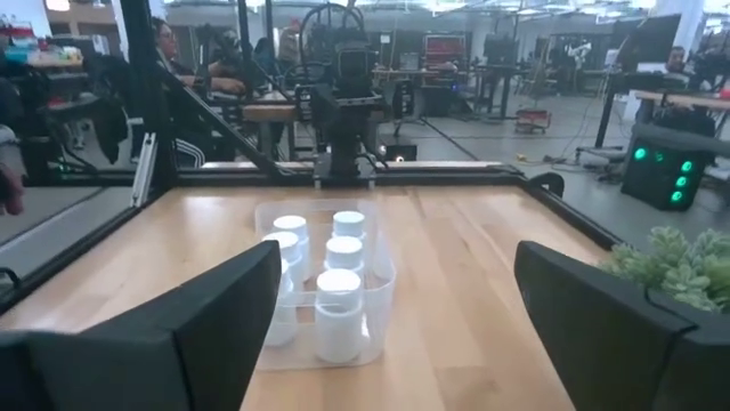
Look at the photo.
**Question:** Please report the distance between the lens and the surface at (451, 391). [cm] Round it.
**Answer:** Around 29 centimeters.

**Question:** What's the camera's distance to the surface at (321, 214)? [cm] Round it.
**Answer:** Around 61 centimeters.

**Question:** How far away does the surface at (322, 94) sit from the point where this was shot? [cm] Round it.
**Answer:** Around 54 centimeters.

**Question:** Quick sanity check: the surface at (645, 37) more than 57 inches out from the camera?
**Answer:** Yes.

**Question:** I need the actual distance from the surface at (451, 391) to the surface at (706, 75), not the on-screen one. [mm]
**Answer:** Around 4100 millimeters.

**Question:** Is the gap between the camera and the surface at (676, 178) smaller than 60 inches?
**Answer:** No.

